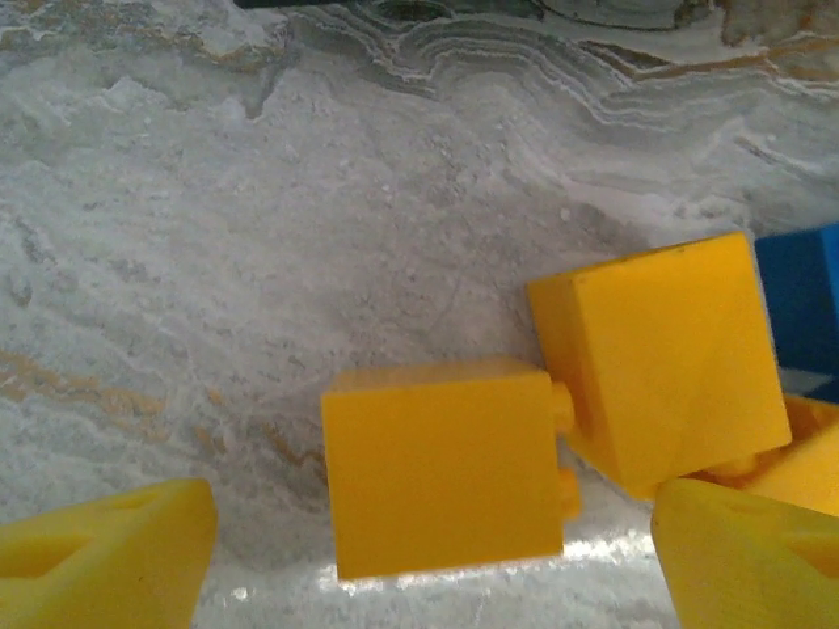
[request] If the camera were pointing due south, would the yellow lego at column 447, row 478 be west or east of the yellow brick at column 657, row 341?
[reply] East
[request] In this frame rotated by 180 degrees, is the adjacent blue brick at column 800, row 261 to the right or left of the yellow lego at column 447, row 478?
[reply] Left
[request] Which of the yellow brick at column 657, row 341 or the adjacent blue brick at column 800, row 261 would come nearer the other if slid rightward in the camera's view?
[reply] The yellow brick
